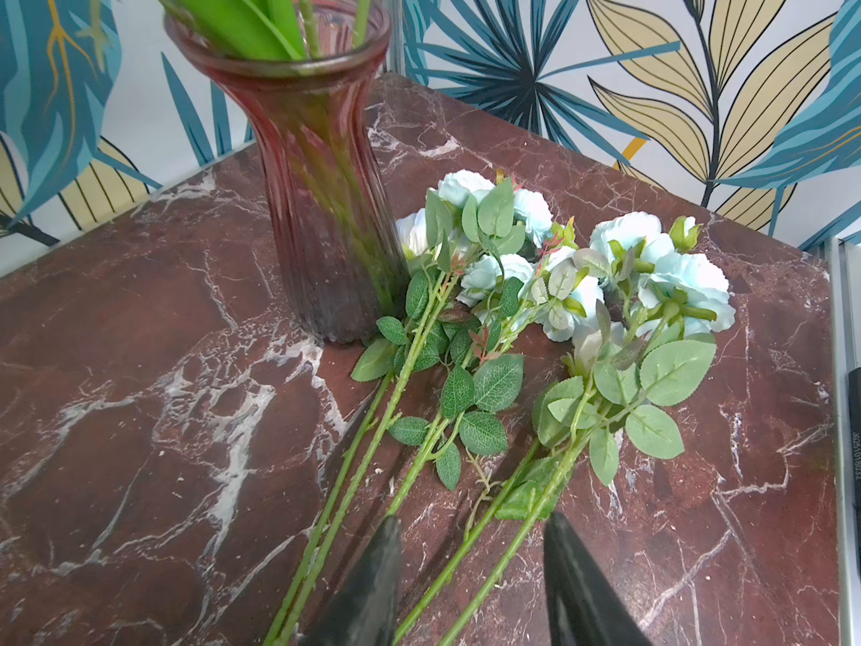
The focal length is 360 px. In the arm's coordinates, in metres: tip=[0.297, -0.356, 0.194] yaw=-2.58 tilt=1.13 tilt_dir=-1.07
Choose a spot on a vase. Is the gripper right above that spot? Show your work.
Vase: at (320, 195)
Going straight down, the gripper lands at: (441, 580)
Error right in the picture ≈ -0.092 m
Error up in the picture ≈ 0.184 m
Picture right, in the arm's axes = (cos(yaw), sin(yaw)) = (cos(-2.58), sin(-2.58)) = (-0.846, -0.533)
Picture up, in the arm's axes = (-sin(yaw), cos(yaw)) = (0.533, -0.846)
Move = error right × picture right + error up × picture up = -0.092 × (-0.846, -0.533) + 0.184 × (0.533, -0.846) = (0.176, -0.107) m
Target = tip + move = (0.297, -0.356) + (0.176, -0.107) = (0.473, -0.463) m
Distance to move = √(0.176² + (-0.107)²) = 0.206 m
Lined up (within 0.02 m)? 0.206 ≥ 0.02, so no
